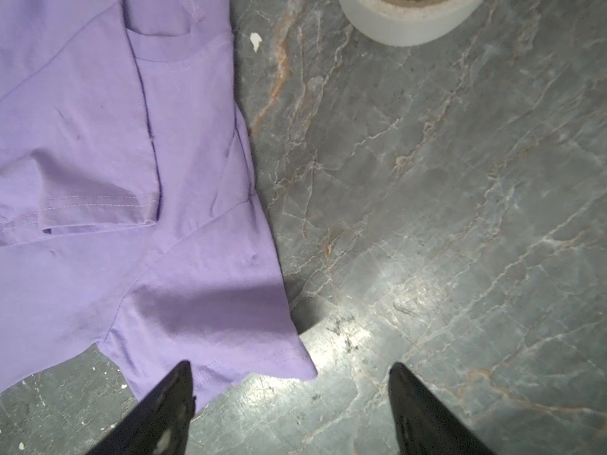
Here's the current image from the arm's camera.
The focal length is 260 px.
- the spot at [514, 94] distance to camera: 15 cm.
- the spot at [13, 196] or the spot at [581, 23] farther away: The spot at [13, 196].
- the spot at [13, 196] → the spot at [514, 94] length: 37 cm.
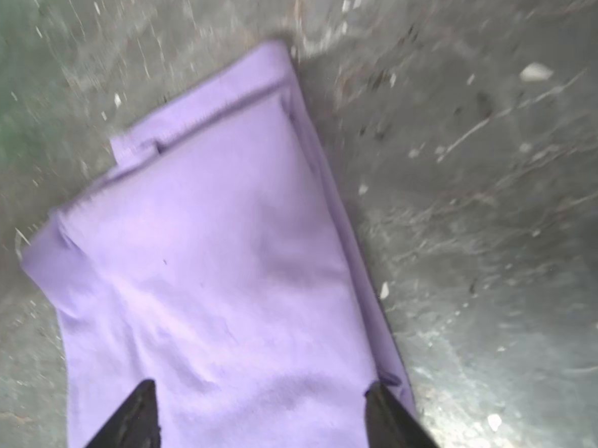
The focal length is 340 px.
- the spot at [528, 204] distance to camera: 14 cm.
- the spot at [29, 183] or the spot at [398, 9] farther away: The spot at [29, 183].
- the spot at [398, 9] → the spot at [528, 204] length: 10 cm.
